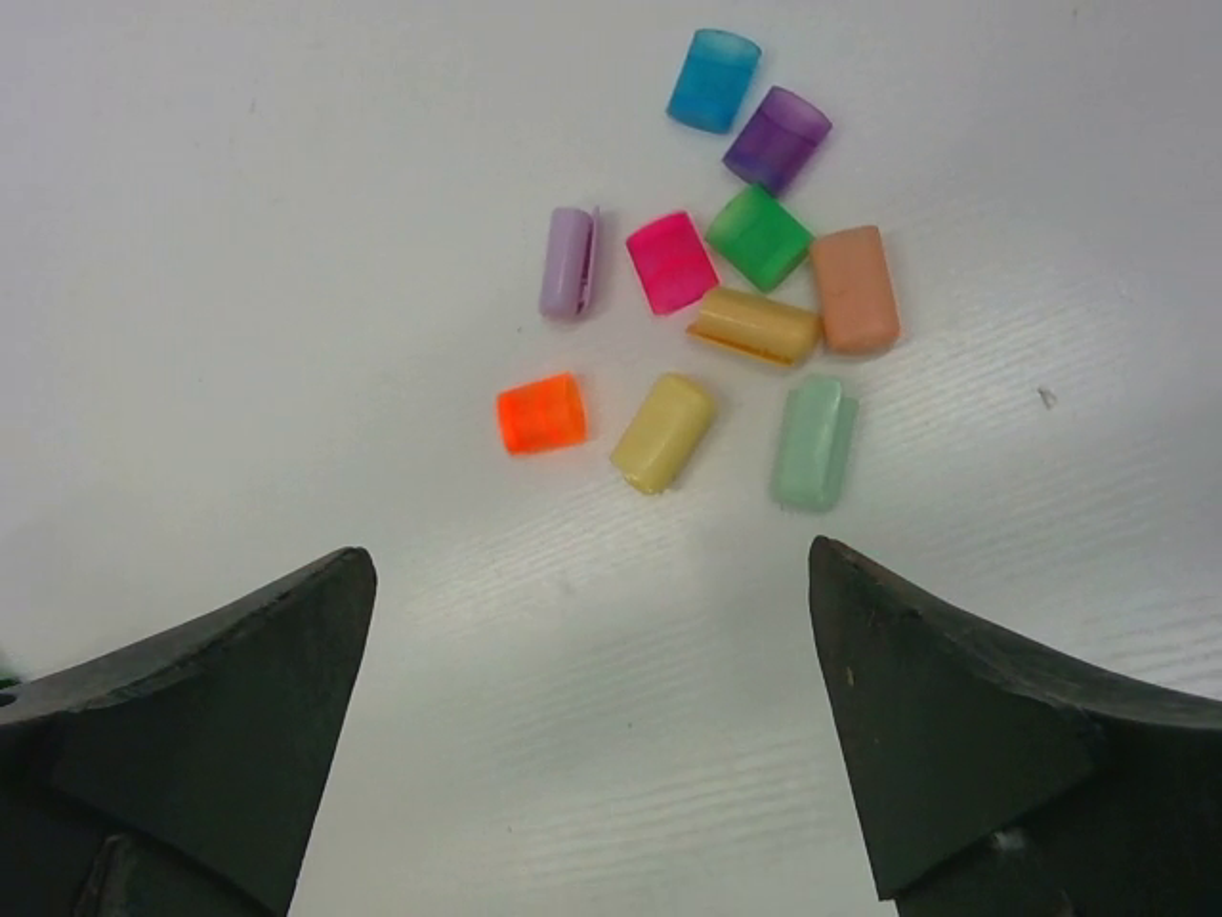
the orange cap at <541, 415> width: 3cm
depth to the pink cap at <669, 253>: 27cm
camera range to the orange cap at <541, 415>: 29cm
distance the pink cap at <669, 253> to the orange cap at <541, 415>: 8cm
